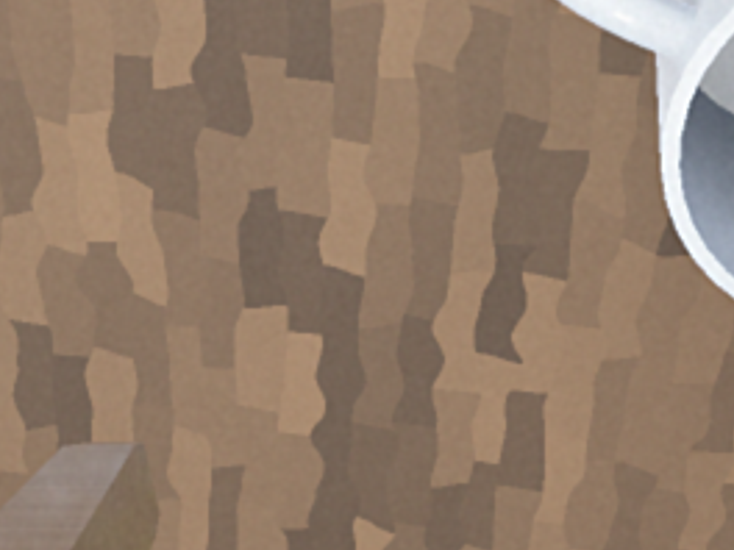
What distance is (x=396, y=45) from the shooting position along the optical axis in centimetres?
30.6

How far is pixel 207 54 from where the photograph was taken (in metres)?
0.318

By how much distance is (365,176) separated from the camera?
327 mm

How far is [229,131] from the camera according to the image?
0.328m
